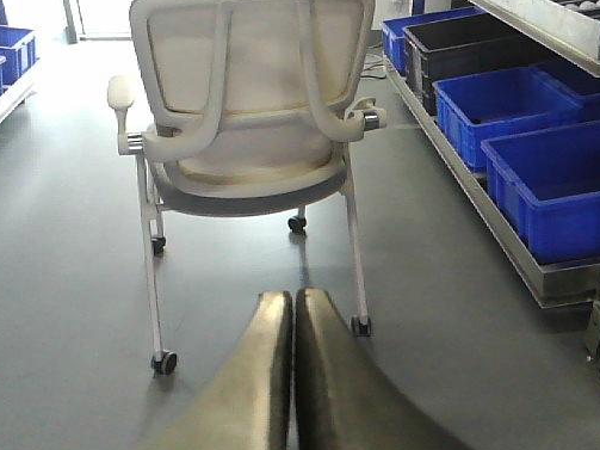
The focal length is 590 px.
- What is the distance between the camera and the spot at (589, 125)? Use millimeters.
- About 1570mm.
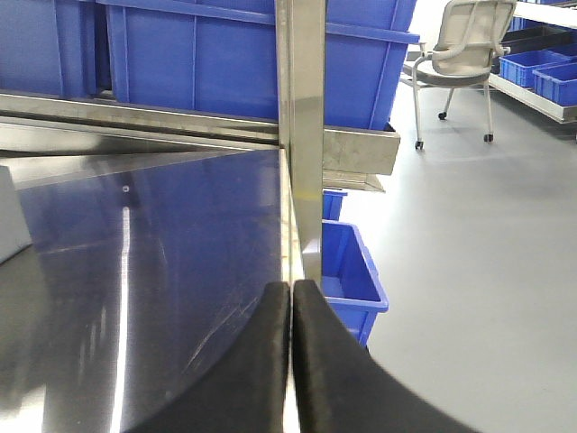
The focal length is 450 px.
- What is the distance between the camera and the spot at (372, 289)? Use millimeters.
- About 1062mm.
